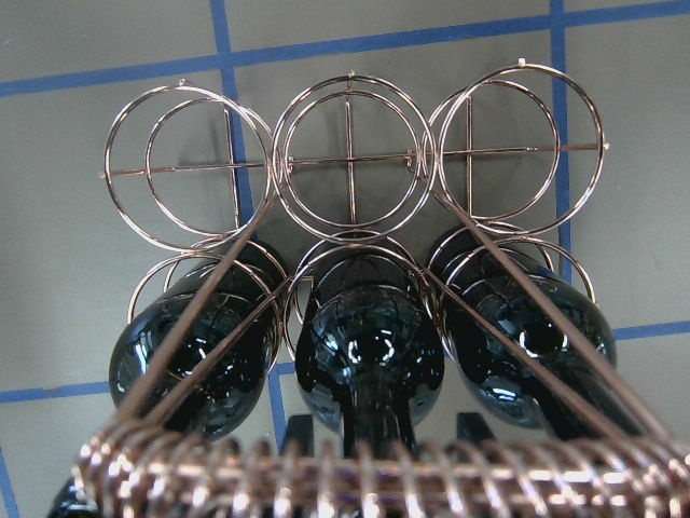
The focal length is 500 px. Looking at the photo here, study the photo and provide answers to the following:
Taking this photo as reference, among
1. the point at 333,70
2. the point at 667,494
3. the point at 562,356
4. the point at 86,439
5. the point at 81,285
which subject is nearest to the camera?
the point at 667,494

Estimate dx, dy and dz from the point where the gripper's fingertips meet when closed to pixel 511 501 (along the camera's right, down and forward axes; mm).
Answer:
(25, -5, -48)

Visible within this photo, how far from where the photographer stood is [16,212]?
1.247ft

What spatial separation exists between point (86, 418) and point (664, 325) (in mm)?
479

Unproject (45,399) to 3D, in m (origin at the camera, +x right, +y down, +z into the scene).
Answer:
(-0.254, 0.119, 0.412)

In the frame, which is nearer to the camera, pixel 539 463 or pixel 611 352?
pixel 539 463

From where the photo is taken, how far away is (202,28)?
1.157 feet

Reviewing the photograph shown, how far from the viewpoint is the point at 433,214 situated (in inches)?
14.91

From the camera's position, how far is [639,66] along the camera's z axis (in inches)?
14.05

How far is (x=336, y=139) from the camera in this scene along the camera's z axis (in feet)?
1.205

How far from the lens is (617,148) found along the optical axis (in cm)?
36.9

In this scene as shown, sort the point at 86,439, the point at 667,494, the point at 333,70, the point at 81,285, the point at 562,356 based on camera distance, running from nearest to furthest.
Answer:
the point at 667,494 < the point at 562,356 < the point at 333,70 < the point at 81,285 < the point at 86,439

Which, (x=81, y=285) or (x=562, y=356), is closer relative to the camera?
(x=562, y=356)

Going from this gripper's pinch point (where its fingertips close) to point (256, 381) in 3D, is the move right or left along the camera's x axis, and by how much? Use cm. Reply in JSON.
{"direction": "left", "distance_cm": 5.6}

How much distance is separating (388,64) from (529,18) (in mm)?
104

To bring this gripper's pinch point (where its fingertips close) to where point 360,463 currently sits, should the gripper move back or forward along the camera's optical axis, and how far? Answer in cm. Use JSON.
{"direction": "back", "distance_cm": 4.2}

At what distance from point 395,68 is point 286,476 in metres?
0.310

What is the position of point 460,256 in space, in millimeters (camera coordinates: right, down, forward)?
(67, 0, 307)

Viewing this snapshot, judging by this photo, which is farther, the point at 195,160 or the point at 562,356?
the point at 195,160

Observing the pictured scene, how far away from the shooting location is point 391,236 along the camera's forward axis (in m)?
0.381

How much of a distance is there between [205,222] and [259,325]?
15.6 centimetres

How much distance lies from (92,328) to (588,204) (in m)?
0.400

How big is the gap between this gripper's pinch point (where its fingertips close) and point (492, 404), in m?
0.093

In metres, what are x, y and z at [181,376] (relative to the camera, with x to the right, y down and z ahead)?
(-0.070, 0.050, 0.205)

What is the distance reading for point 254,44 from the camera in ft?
1.164

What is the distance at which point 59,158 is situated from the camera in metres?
0.372

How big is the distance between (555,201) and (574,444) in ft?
0.895
